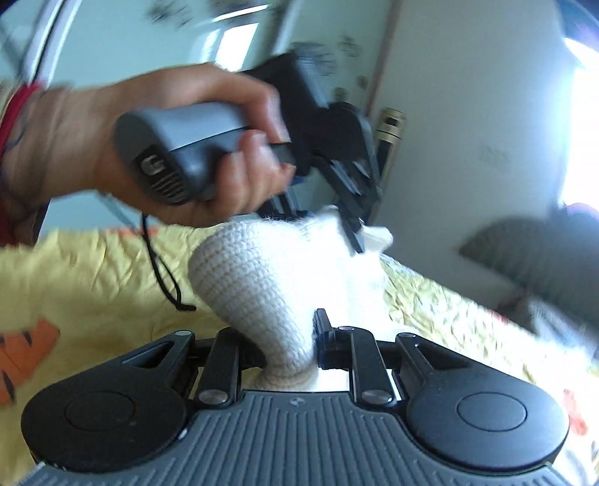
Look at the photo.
Query: What's the additional depth of pixel (x=423, y=190) compared with pixel (x=82, y=409)?
a) 2.77 metres
b) 1.31 metres
Result: b
Query: dist pixel (x=125, y=187) to pixel (x=401, y=116)?
a) 0.74 metres
b) 1.40 metres
Result: b
Query: Estimate how far from the lens pixel (x=125, y=187) is.
a) 0.12 metres
b) 0.06 metres
c) 0.03 metres
d) 0.24 metres
Result: a
Query: What's the distance between pixel (x=423, y=190) and pixel (x=367, y=191)?
a) 2.49 metres
b) 0.68 metres
c) 1.30 metres
Result: c
Query: How far is pixel (x=82, y=409) located from pixel (x=364, y=65)?
a) 1.16 metres
b) 1.66 metres
Result: b
